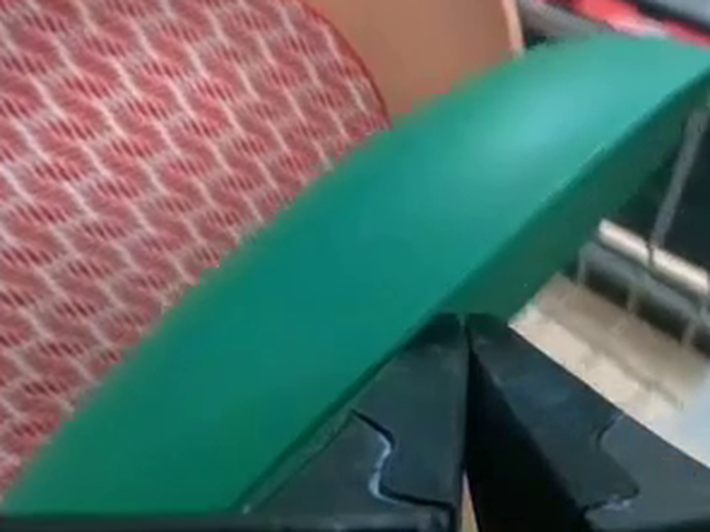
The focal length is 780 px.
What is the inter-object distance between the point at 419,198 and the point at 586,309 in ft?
0.943

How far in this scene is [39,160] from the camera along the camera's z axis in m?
0.235

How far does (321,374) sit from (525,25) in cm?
31.2

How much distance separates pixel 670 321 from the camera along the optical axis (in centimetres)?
35.7

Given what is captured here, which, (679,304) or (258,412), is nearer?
(258,412)

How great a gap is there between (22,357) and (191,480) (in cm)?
16.2

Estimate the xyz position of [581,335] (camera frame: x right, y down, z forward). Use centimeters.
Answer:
(10.6, 3.2, 36.2)

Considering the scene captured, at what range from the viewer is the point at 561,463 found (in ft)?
0.217

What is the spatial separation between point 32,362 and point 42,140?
6.4 centimetres

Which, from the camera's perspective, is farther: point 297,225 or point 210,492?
point 297,225

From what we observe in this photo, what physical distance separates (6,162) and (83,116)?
0.025 m

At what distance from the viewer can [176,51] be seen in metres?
0.250

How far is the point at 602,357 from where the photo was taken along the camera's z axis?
1.160 ft

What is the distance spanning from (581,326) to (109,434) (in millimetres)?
300

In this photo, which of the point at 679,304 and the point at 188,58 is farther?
the point at 679,304

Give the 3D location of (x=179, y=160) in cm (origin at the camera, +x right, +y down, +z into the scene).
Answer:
(-5.5, -3.4, 25.0)

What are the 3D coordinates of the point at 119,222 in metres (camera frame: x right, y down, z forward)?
(-0.071, -0.013, 0.242)

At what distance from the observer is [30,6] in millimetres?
233

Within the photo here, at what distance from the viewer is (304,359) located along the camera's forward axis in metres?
0.092

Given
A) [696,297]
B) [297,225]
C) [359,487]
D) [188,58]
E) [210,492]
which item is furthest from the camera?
[696,297]

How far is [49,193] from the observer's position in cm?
23.5

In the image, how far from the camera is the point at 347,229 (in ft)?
0.335

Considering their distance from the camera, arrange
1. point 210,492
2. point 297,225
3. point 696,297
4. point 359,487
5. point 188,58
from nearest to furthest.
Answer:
1. point 359,487
2. point 210,492
3. point 297,225
4. point 188,58
5. point 696,297
